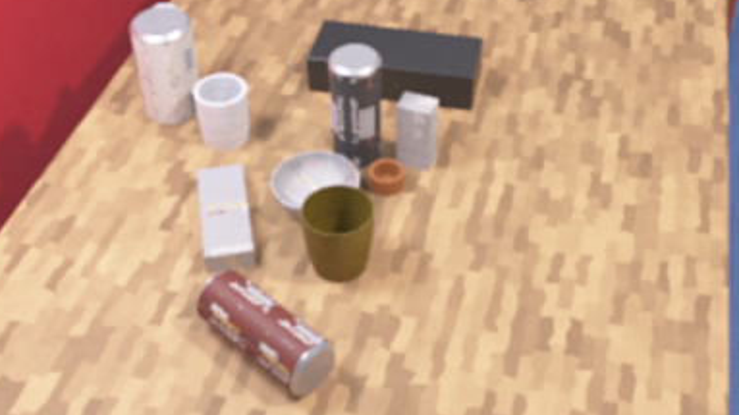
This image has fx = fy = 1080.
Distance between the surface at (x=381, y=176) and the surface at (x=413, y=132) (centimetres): 6
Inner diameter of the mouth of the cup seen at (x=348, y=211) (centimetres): 7
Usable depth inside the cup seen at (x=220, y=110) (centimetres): 6
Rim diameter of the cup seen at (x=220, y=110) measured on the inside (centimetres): 5
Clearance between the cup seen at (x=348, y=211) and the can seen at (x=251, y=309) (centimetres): 6
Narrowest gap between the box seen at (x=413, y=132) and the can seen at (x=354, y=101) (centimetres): 2
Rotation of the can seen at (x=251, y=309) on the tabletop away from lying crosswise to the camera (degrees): 44
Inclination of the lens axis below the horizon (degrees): 44
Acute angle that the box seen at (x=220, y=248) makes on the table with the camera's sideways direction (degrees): 80
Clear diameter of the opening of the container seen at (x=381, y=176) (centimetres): 3
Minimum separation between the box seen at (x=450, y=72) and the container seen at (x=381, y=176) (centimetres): 12
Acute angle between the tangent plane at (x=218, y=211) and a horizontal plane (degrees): 0
